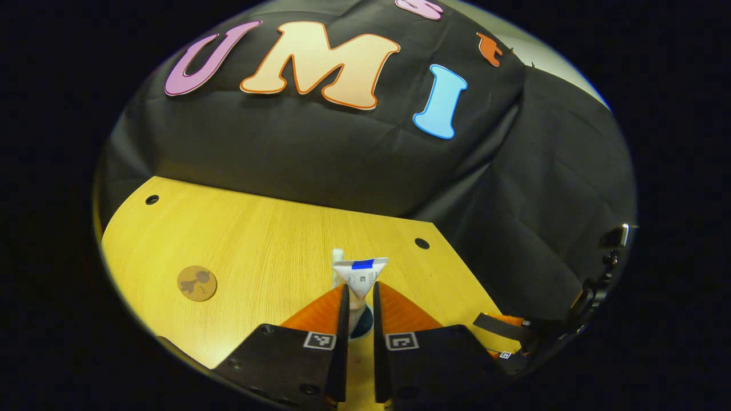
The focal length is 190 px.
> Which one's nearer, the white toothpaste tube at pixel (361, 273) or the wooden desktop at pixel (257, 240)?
The white toothpaste tube.
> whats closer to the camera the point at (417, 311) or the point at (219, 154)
The point at (417, 311).
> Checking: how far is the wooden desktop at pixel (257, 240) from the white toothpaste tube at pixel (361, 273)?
322mm.
